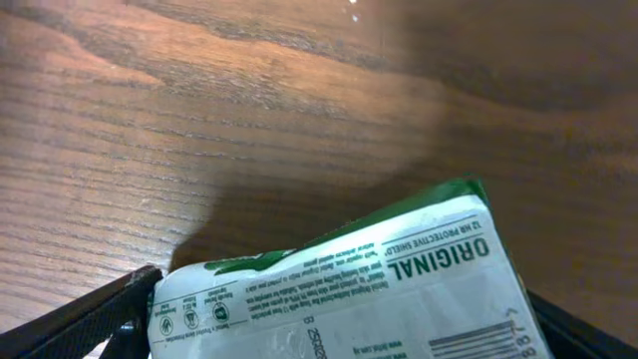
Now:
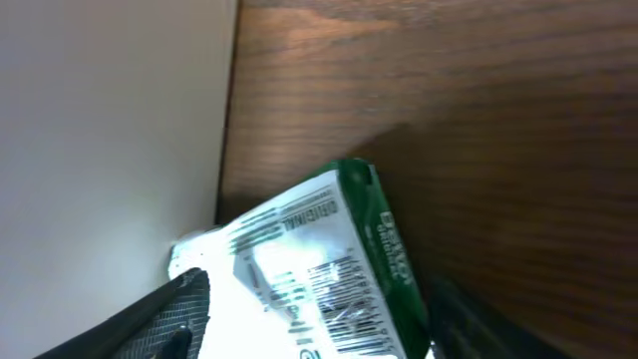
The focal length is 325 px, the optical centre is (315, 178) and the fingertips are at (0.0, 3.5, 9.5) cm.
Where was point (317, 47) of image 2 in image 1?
[77, 80]
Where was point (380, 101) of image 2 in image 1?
[138, 150]
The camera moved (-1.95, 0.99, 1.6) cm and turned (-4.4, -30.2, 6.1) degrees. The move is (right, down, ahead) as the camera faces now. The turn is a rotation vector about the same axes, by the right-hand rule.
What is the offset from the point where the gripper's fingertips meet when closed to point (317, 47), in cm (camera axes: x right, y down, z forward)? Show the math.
Match in image 1: (77, 80)
Lens distortion: small
With the camera's turn undone = (77, 80) rotated by (4.4, 30.2, -6.1) degrees = (270, 87)
Shift in x = 270 - 317 = -47 px
Pixels from centre = 270 - 315 = -45 px
Depth = (focal length × move right - pixels from centre × move ahead) / shift = (325 × (-1.95) - (-45) × 1.6) / (-47) = (-633.75 - (-72)) / (-47) = -561.75 / (-47) = 12.0 cm
Right of the camera = (x - centre x) × depth / focal length = (317 - 315) × 12.0 / 325 = 0.1 cm
Down from the camera = (y - centre y) × depth / focal length = (47 - 178) × 12.0 / 325 = -4.8 cm
Offset = (right, down, depth) - fingertips = (0.1, -4.8, 12.0) - (0.0, 3.5, 9.5) = (0.1, -8.3, 2.5) cm
Is that point where the fingertips would close? no
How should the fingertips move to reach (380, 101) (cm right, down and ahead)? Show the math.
Match in image 1: (138, 150)
Lens distortion: small
With the camera's turn undone = (138, 150) rotated by (4.4, 30.2, -6.1) degrees = (321, 137)
Shift in x = 321 - 380 = -59 px
Pixels from centre = 321 - 315 = 6 px
Depth = (focal length × move right - pixels from centre × move ahead) / shift = (325 × (-1.95) - 6 × 1.6) / (-59) = (-633.75 - 9.6) / (-59) = -643.35 / (-59) = 10.9 cm
Right of the camera = (x - centre x) × depth / focal length = (380 - 315) × 10.9 / 325 = 2.2 cm
Down from the camera = (y - centre y) × depth / focal length = (101 - 178) × 10.9 / 325 = -2.6 cm
Offset = (right, down, depth) - fingertips = (2.2, -2.6, 10.9) - (0.0, 3.5, 9.5) = (2.2, -6.1, 1.4) cm
Is that point where the fingertips would close? no
